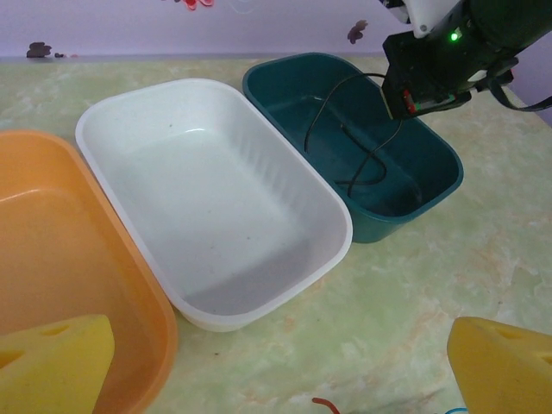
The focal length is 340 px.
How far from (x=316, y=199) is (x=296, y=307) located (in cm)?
9.8

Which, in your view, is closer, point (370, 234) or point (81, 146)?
point (81, 146)

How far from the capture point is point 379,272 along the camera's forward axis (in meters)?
0.337

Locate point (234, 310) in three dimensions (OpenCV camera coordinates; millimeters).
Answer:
(-35, 87, 284)

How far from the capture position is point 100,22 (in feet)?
1.451

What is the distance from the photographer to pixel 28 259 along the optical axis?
0.897ft

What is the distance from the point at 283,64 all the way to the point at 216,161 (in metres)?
0.148

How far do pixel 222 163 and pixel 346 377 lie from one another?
9.51 inches

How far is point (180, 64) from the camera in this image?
0.470 metres

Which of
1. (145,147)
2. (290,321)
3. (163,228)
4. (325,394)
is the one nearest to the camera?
(325,394)

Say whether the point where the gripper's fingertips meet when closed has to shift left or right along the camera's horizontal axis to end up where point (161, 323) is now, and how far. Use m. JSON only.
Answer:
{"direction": "left", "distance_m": 0.076}

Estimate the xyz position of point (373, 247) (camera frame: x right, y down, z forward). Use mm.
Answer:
(102, 43, 353)

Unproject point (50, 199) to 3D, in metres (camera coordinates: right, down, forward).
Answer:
(-0.205, -0.006, 0.305)

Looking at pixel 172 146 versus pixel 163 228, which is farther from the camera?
pixel 172 146

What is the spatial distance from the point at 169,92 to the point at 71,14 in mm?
210

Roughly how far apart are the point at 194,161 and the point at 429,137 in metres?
0.263

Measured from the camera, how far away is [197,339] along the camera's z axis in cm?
26.8

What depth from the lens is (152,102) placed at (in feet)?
1.118

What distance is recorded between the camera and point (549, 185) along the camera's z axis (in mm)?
475

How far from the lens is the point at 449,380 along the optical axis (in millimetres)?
288

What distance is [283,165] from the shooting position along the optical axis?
0.334m

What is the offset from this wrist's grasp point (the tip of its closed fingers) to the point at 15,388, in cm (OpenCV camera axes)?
(-4.9, 0.4, -3.3)

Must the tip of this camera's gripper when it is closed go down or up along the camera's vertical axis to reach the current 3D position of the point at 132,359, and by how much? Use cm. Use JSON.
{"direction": "down", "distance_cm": 8.2}

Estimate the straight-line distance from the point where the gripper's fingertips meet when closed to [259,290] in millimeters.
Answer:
209

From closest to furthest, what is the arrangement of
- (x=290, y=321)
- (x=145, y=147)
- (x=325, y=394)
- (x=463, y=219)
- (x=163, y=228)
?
(x=325, y=394) → (x=290, y=321) → (x=163, y=228) → (x=145, y=147) → (x=463, y=219)

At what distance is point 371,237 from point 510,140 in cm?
35.9

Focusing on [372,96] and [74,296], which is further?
[372,96]
